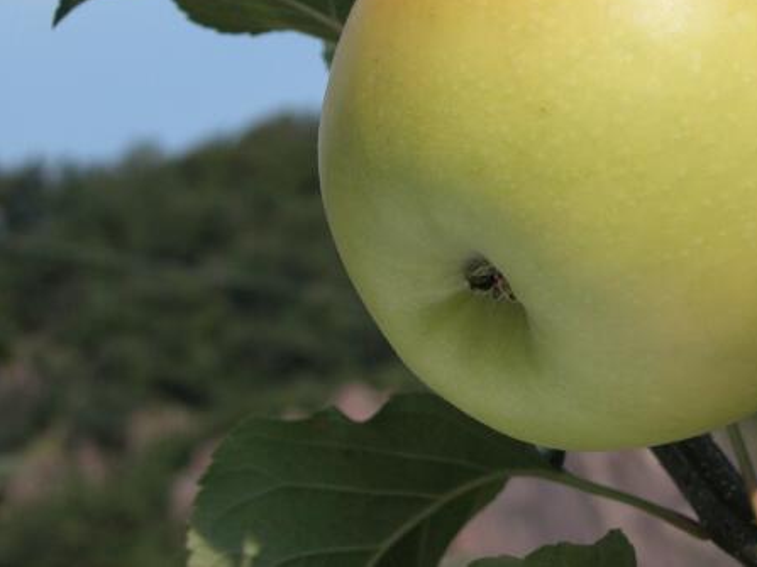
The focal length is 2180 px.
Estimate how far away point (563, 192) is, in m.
0.247
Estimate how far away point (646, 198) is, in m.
0.245
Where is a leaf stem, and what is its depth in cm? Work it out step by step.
Location: (627, 500)
Opposite edges: (530, 473), (708, 535)
Size in the image = sqrt((708 - 530)**2 + (535 - 473)**2) = 188 px
True size ~ 2.8 cm
Distance = focal length * true size / size in the image = 2180 * 2.8 / 188 = 32.5 cm
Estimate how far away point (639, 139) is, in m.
0.245
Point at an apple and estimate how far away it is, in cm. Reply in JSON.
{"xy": [625, 144], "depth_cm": 24.5}
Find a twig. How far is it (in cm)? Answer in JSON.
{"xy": [754, 486], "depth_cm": 31.8}
